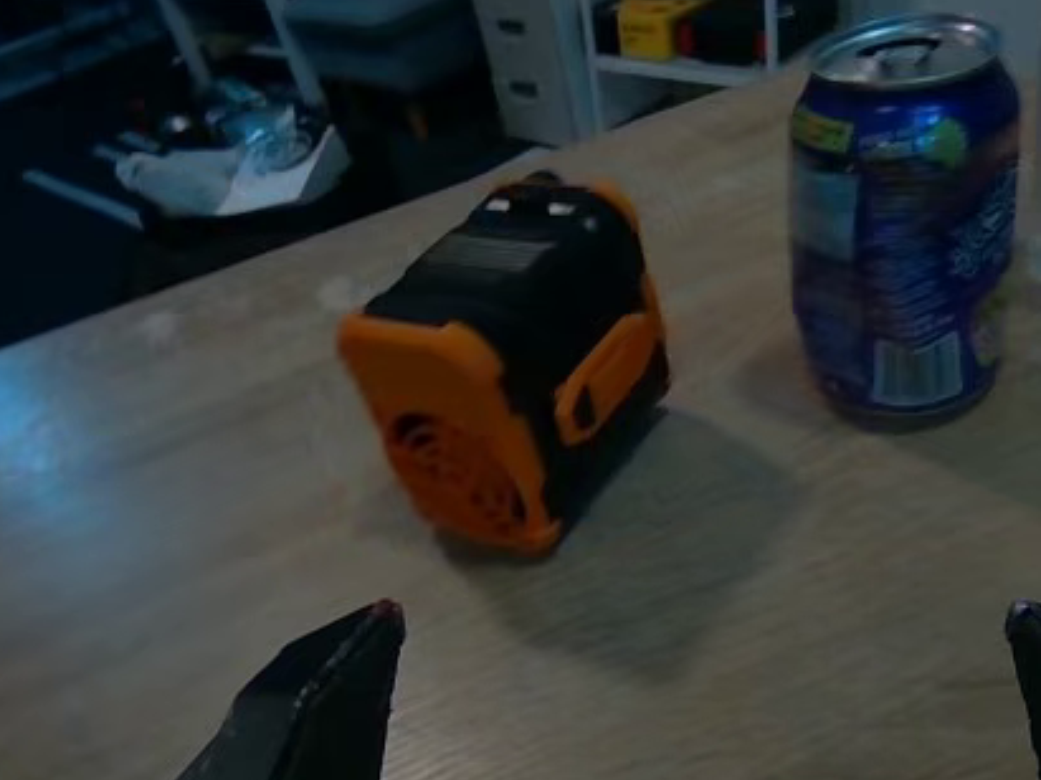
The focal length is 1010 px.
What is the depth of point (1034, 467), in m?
0.267
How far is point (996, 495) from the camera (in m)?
0.261
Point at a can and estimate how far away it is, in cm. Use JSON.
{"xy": [908, 219], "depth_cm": 25.1}
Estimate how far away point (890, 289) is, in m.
0.264
